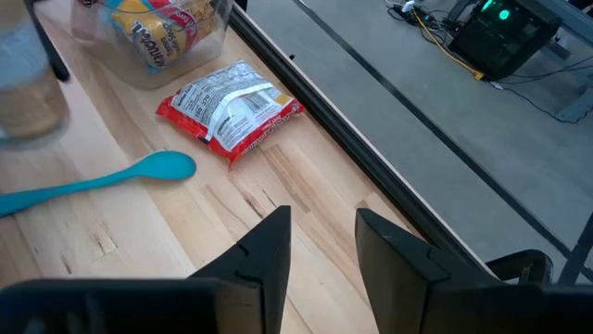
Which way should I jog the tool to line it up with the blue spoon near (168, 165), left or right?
left

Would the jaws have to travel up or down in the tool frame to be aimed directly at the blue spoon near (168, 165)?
down

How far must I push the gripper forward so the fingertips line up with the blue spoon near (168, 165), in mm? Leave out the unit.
198

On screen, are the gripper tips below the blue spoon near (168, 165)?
yes

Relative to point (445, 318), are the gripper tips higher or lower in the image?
higher

